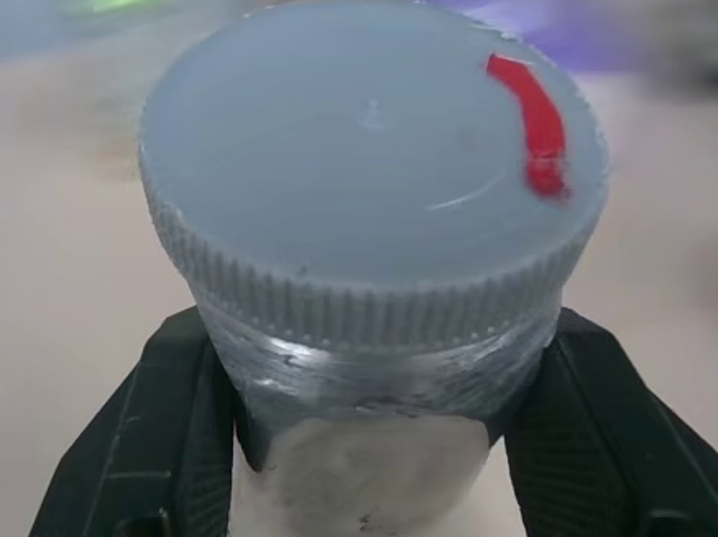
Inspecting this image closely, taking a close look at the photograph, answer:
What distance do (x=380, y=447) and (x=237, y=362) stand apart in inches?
0.70

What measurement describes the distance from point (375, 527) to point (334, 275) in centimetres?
4.5

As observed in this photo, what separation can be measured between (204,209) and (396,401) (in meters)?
0.026

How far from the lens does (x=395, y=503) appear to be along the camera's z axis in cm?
8.0

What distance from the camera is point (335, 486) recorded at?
7.5cm

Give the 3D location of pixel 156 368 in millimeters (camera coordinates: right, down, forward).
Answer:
(-22, 11, 70)

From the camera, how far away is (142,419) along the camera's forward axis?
2.51 inches

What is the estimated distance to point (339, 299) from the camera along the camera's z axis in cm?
5.5

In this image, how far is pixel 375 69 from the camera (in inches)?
2.82

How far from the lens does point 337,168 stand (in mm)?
63

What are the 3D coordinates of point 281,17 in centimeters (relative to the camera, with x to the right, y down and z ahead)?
(-0.9, -3.0, 7.6)

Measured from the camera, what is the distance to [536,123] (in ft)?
0.221

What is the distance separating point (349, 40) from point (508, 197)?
0.090 ft

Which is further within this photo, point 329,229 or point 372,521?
point 372,521

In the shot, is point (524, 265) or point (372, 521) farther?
point (372, 521)

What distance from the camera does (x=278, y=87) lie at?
2.71 inches

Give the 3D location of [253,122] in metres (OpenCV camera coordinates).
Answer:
(-0.011, -0.015, 0.065)

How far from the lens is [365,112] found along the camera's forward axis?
6.8 centimetres

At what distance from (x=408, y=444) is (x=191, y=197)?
0.113 feet

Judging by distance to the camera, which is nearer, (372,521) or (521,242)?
(521,242)

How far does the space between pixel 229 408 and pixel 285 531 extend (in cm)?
2.4
